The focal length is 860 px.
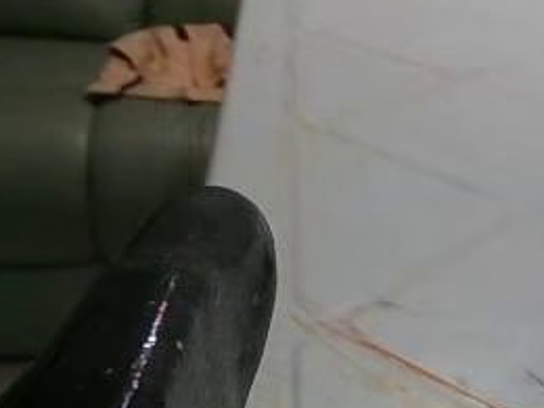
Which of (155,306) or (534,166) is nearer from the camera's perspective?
(155,306)

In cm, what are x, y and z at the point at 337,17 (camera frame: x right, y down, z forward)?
(4.3, -12.2, 55.0)

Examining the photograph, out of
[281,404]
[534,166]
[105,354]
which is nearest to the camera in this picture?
[105,354]

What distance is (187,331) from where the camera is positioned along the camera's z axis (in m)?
0.073

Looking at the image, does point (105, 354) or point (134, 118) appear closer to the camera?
point (105, 354)

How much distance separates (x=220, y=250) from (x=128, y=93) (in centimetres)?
99.0

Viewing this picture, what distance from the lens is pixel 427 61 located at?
0.482m

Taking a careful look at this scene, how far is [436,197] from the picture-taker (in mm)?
338

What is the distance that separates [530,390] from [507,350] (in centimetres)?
1.8

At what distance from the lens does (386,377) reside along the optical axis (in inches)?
9.58

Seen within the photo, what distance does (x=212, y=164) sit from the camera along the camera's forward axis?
1.187ft

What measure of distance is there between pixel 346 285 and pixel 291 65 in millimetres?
212

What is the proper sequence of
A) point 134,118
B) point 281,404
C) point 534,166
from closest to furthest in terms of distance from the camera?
point 281,404
point 534,166
point 134,118

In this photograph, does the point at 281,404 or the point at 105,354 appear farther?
the point at 281,404

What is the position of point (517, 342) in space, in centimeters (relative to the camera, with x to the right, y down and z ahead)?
(7.6, 4.3, 25.8)

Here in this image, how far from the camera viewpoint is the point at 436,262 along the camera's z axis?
295 millimetres

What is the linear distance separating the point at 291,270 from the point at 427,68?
22.5 cm

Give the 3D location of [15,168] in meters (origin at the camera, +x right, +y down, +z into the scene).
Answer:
(-0.280, -0.041, 0.990)

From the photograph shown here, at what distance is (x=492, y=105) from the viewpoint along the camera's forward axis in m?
0.427

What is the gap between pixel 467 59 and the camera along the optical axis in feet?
1.605

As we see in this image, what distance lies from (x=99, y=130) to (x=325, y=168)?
0.689m

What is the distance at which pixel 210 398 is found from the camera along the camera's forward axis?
0.078 metres

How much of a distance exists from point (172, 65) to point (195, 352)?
1069mm
